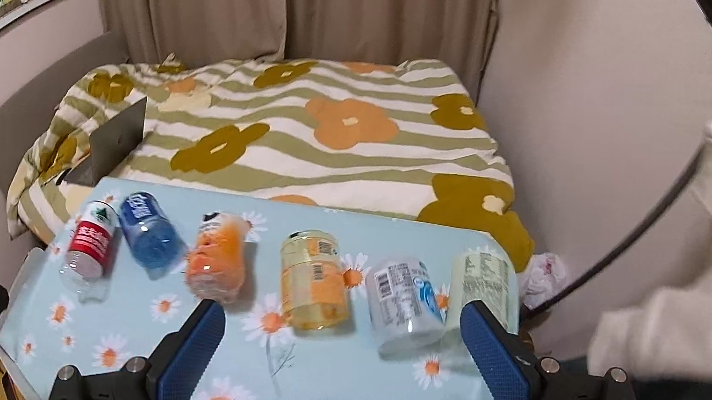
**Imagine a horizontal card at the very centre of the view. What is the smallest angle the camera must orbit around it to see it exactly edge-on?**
45°.

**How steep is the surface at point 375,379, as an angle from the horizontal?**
0°.

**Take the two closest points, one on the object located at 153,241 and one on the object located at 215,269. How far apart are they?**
5 cm.

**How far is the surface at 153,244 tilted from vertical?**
6°.

